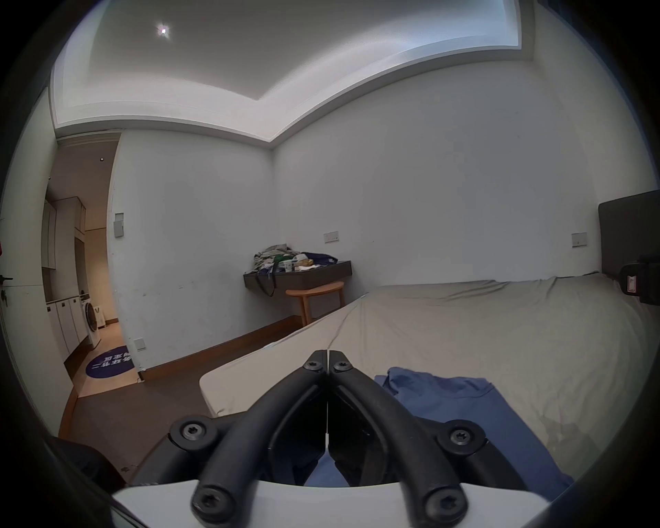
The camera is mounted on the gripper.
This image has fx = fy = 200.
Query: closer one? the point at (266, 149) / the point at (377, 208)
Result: point at (377, 208)
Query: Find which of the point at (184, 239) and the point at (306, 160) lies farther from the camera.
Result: point at (306, 160)
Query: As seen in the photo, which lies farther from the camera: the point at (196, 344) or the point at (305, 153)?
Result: point at (305, 153)
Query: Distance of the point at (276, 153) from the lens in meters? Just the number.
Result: 2.23
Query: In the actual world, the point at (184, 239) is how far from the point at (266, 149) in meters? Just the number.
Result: 1.59
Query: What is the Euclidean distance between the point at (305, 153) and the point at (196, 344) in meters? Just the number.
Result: 2.28
